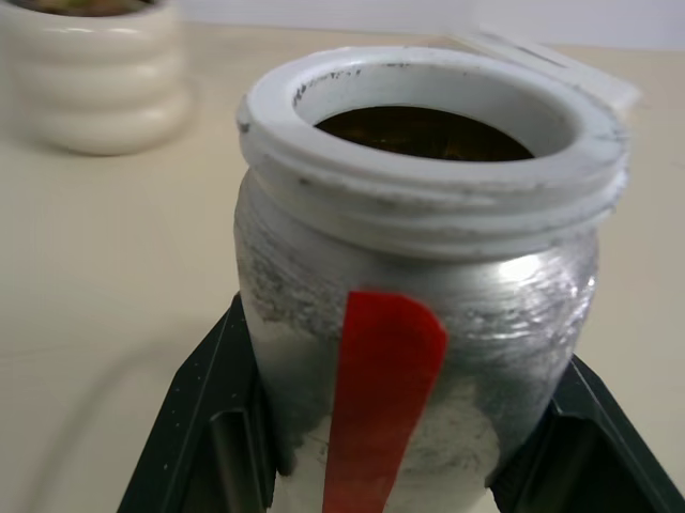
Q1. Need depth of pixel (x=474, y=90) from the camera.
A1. 64 mm

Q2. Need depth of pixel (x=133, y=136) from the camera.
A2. 238 mm

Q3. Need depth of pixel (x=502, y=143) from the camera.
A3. 66 mm

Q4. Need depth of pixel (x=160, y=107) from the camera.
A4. 246 mm

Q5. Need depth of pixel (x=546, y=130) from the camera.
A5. 60 mm

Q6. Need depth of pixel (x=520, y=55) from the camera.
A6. 443 mm

